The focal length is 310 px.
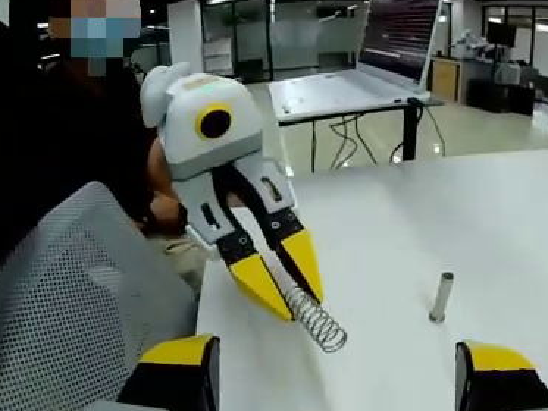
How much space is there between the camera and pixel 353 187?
1.682 ft

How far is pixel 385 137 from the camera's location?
2.912 m

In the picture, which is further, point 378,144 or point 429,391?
point 378,144

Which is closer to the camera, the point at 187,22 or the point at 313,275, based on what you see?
the point at 313,275

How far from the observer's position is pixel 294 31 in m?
5.442

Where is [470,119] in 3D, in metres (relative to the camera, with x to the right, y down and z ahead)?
(2.581, -1.185, 3.442)

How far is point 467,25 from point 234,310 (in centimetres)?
680.9

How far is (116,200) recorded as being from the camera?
1.008 feet

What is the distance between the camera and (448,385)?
0.630 ft

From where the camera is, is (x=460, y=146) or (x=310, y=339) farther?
(x=460, y=146)

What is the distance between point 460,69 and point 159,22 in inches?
215.22

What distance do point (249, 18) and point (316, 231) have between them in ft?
20.473

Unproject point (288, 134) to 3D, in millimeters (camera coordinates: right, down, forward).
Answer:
(144, -756, 3249)

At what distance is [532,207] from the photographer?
37.5cm

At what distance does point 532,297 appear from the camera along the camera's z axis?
23.8cm

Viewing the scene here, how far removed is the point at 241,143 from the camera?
0.766 ft

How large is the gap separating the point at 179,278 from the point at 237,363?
4.75 inches

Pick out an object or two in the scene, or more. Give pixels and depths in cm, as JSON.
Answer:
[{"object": "bare pin", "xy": [440, 298], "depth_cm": 23.9}, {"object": "spring", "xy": [319, 320], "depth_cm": 16.3}]
